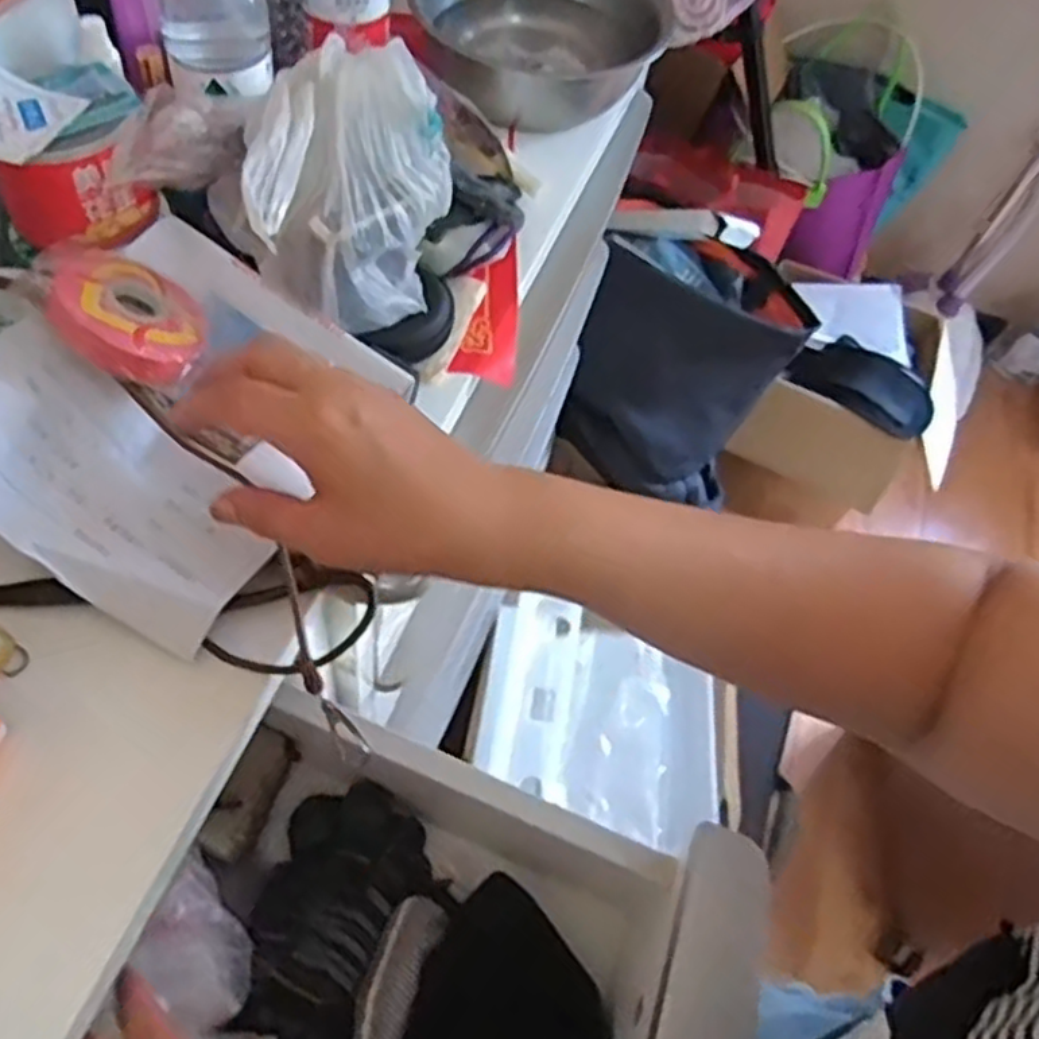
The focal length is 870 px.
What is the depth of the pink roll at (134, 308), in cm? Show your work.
Edge pixels: (44, 273), (203, 353)
Real span ≈ 9.4 cm
Apparent span = √((203 − 44)² + (353 − 273)²) = 178 px
Depth = focal length × real span ÷ apparent span = 870 × 9.4 ÷ 178 = 45.9 cm
